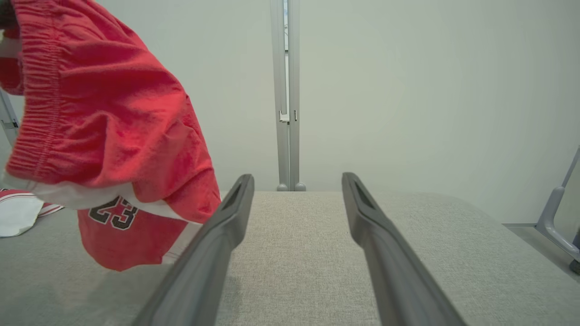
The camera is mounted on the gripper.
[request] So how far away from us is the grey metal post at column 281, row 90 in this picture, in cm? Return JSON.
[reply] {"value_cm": 70.2}
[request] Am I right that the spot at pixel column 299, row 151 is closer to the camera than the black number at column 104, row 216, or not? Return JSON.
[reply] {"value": false}
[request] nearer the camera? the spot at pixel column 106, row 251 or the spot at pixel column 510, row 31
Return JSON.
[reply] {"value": "spot at pixel column 106, row 251"}
